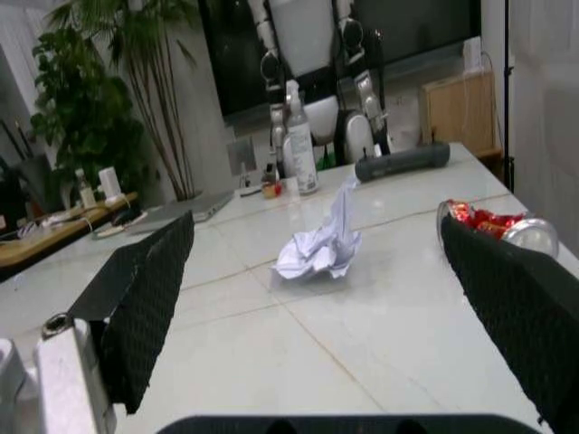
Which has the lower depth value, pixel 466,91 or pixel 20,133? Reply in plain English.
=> pixel 466,91
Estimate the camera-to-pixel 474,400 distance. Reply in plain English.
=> Roughly 0.22 meters from the viewpoint.
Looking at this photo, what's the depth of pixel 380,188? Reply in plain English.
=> Roughly 0.67 meters.
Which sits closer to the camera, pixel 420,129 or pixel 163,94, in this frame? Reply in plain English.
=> Pretty sure it's pixel 420,129.
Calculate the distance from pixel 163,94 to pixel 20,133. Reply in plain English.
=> Straight line: 1.74 meters.
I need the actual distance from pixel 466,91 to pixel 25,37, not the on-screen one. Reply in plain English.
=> Around 3.76 meters, point to point.
